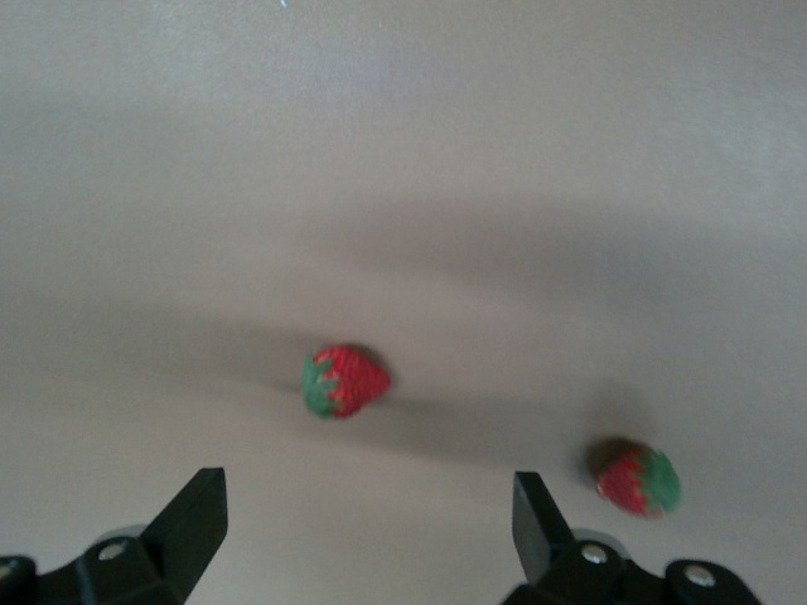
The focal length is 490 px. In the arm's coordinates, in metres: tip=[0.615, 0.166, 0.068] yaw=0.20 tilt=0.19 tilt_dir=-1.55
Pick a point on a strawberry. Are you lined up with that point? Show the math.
Strawberry: pixel (343, 381)
Spot straight below the gripper: (385, 395)
Gap right in the image ≈ -0.016 m
Gap up in the image ≈ 0.016 m
Image right, in the arm's axes = (cos(yaw), sin(yaw)) = (cos(0.20), sin(0.20)) = (0.980, 0.199)
Image up, in the arm's axes = (-sin(yaw), cos(yaw)) = (-0.199, 0.980)
Move = gap right * image right + gap up * image up = -0.016 * (0.980, 0.199) + 0.016 * (-0.199, 0.980) = (-0.019, 0.012) m
Target = tip + move = (0.615, 0.166) + (-0.019, 0.012) = (0.596, 0.178) m
Distance to move = sqrt((-0.019)^2 + 0.012^2) = 0.022 m
Lined up (within 0.02 m)? 0.022 >= 0.02, so no
